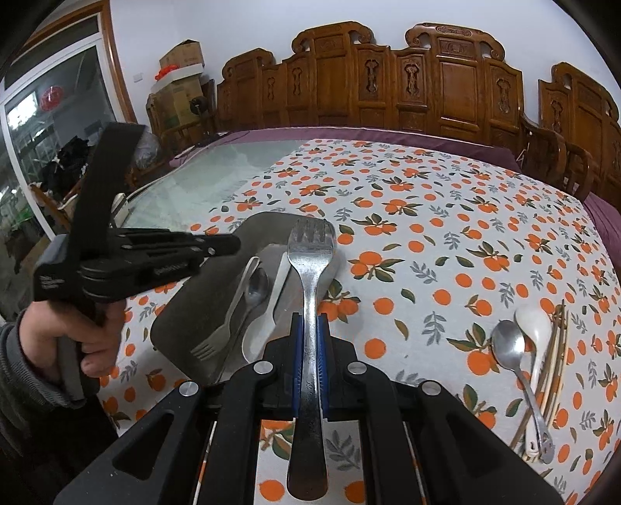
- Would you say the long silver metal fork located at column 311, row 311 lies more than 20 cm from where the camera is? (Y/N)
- N
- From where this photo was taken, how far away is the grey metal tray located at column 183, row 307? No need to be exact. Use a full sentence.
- From the lens, the grey metal tray located at column 183, row 307 is about 23 cm away.
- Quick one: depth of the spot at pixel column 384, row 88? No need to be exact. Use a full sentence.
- As far as I can tell, the spot at pixel column 384, row 88 is 97 cm from the camera.
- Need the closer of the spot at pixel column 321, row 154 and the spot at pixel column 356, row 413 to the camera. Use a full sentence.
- For the spot at pixel column 321, row 154 versus the spot at pixel column 356, row 413, closer to the camera is the spot at pixel column 356, row 413.
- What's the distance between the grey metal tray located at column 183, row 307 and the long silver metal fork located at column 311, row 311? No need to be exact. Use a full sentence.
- Taking depth into account, the grey metal tray located at column 183, row 307 and the long silver metal fork located at column 311, row 311 are 18 cm apart.
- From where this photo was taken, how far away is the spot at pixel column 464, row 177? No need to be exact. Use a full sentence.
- The distance between the lens and the spot at pixel column 464, row 177 is 40 cm.
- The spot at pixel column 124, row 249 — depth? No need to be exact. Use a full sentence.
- The camera sees the spot at pixel column 124, row 249 at a depth of 12 cm.
